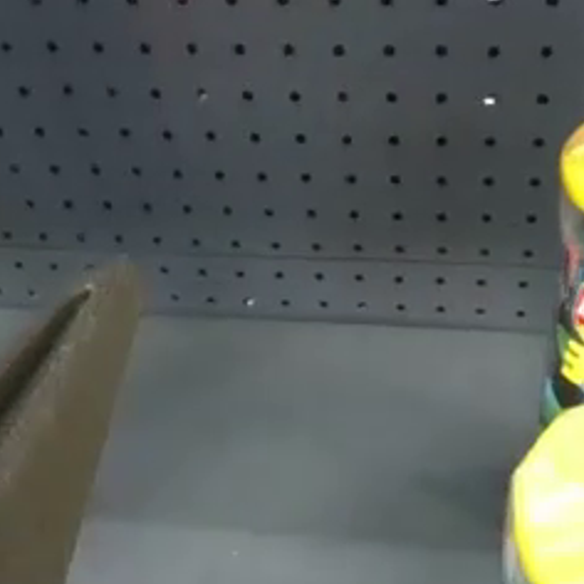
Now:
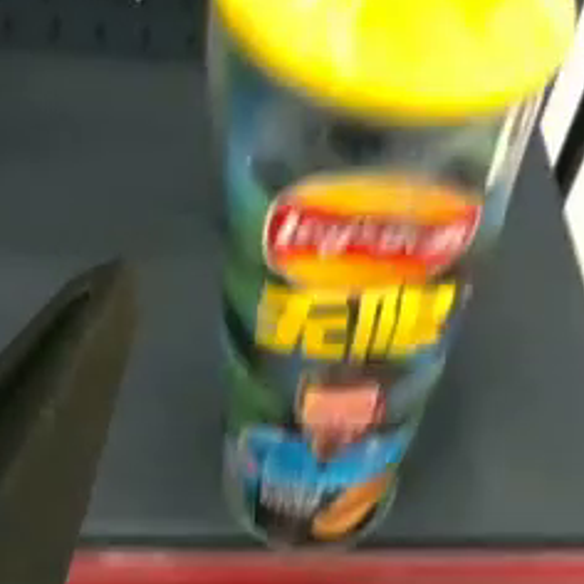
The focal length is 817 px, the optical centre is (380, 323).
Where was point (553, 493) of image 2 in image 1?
out of view
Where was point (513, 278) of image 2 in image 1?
out of view
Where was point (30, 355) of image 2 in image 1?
on the gripper
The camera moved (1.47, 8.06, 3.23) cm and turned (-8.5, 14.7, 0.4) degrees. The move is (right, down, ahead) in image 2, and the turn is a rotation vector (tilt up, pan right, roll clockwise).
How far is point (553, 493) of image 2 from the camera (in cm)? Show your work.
Match in image 1: out of view, so can't triangulate
Depth ≈ 31.1 cm
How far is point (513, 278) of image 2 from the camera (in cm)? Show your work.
Match in image 1: out of view, so can't triangulate
Depth ≈ 37.9 cm
